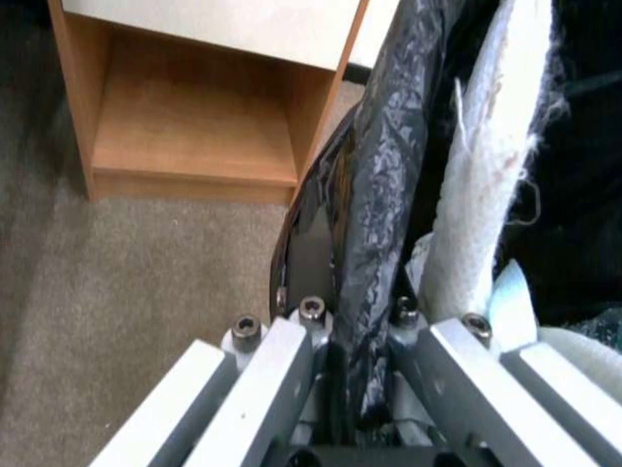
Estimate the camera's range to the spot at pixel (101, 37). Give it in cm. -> 57.7 cm
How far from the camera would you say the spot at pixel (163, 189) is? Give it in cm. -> 62.3 cm
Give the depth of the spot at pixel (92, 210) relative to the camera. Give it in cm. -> 59.0 cm
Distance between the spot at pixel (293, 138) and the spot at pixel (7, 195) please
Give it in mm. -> 516 mm
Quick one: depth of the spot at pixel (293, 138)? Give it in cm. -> 71.0 cm
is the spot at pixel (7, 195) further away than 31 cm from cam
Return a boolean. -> true
